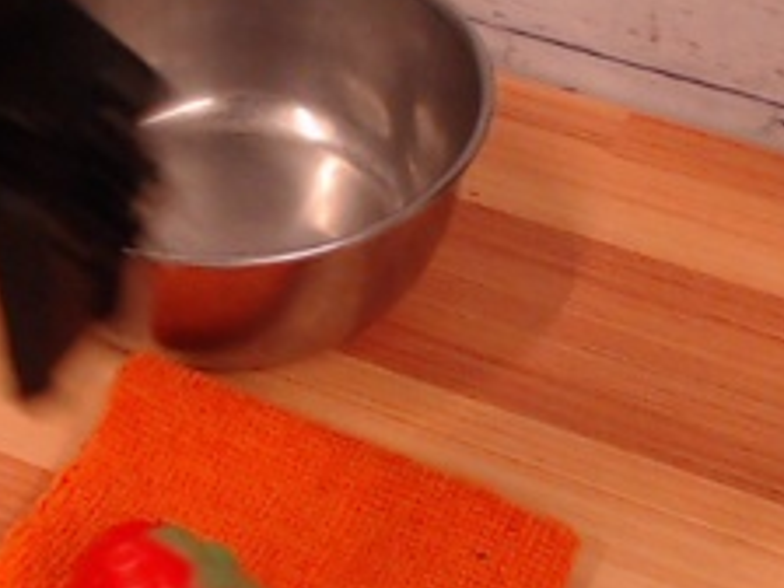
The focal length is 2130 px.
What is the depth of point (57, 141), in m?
0.316
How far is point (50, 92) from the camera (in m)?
0.307
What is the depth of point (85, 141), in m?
0.318
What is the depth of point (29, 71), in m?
0.310
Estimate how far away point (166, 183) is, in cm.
32.3
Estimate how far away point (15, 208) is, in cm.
31.6
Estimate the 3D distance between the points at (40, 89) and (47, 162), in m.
0.014
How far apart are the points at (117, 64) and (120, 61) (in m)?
0.001
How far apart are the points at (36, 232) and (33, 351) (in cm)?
3.0
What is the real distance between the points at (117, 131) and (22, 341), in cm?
4.6
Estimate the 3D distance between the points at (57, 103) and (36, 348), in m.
0.049
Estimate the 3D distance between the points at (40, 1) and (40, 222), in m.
0.034
